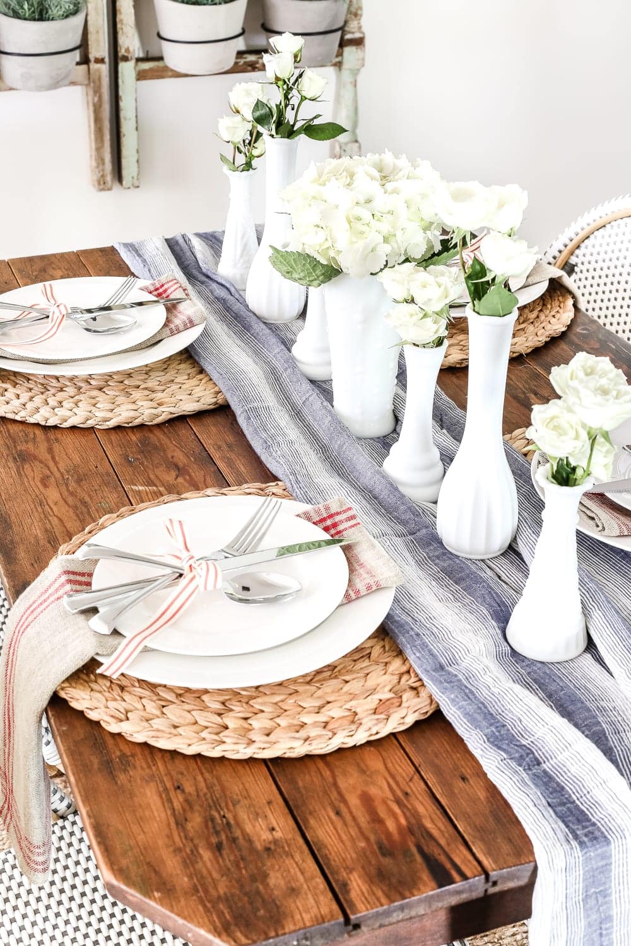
(1) Checking: how far is the silver knife at column 228, row 567 from the surface at column 319, row 243? Reply in plain English.
Solution: About 0.35 meters, straight-line.
(2) Please verify whether the lens is less than 3 meters from the silver fork at column 130, row 588. Write 1 for yes and 0 for no.
Solution: 1
(3) I need to know: is the tall fluted milk glass vase at column 481, row 451 nearer the camera than the surface at column 548, row 755 is? Write 1 for yes and 0 for no.
Solution: 0
(4) Can you tell how far the white dinner plate at column 266, row 660 is from the camera? Reply in plain English.
Solution: 1.30 meters.
(5) Depth reading at the surface at column 346, row 337? Reply in plain English.
Solution: Looks like 1.62 meters.
